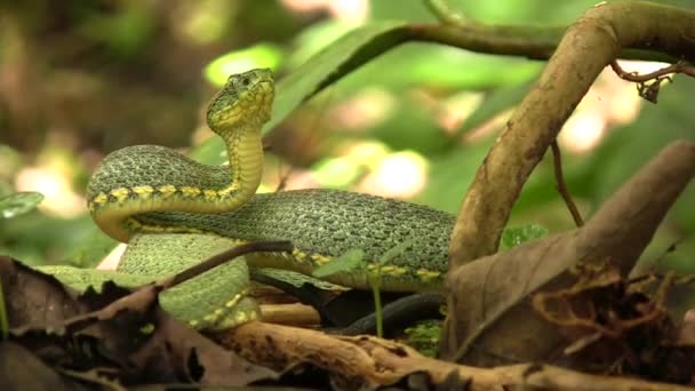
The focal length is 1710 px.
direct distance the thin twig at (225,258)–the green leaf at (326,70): 31.8 centimetres
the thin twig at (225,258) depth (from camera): 79.2 centimetres
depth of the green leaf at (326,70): 108.8 centimetres
